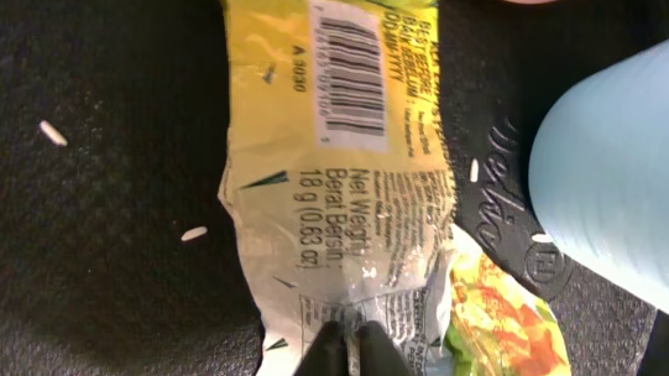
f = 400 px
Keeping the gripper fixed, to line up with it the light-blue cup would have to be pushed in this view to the left.
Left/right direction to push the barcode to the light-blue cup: right.
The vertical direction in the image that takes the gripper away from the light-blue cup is down.
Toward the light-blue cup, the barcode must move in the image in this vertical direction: down.
